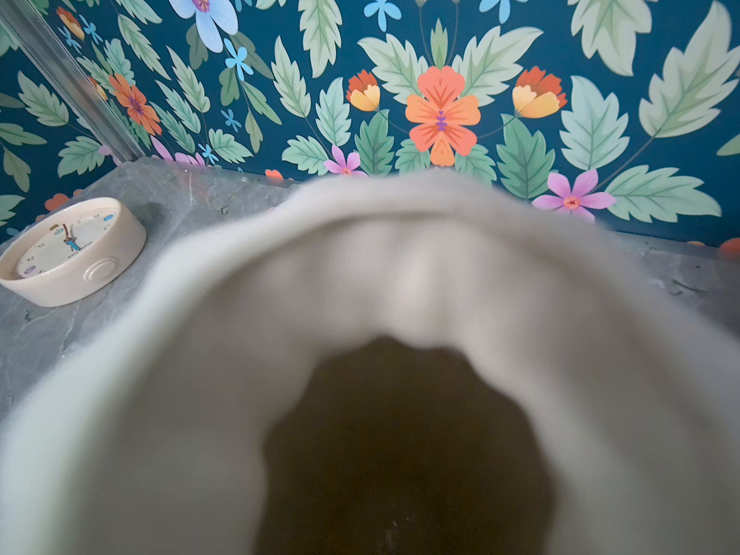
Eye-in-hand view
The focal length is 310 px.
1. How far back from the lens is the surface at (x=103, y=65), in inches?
about 18.8 in
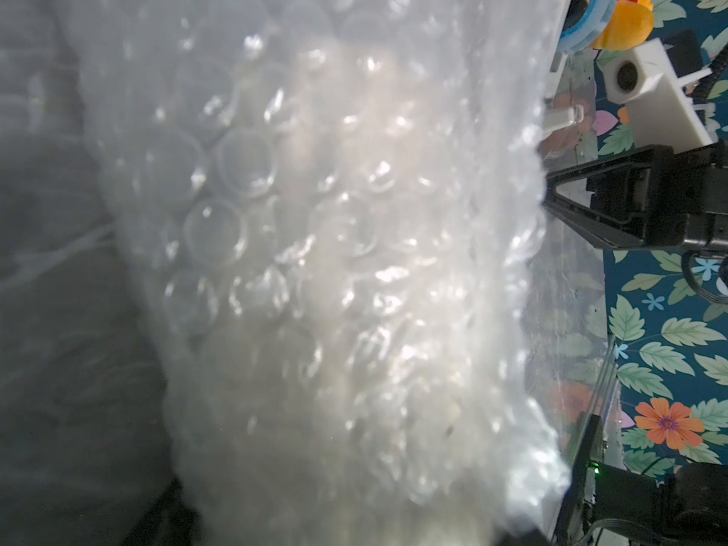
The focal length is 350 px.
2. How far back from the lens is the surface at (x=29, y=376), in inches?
about 2.6 in
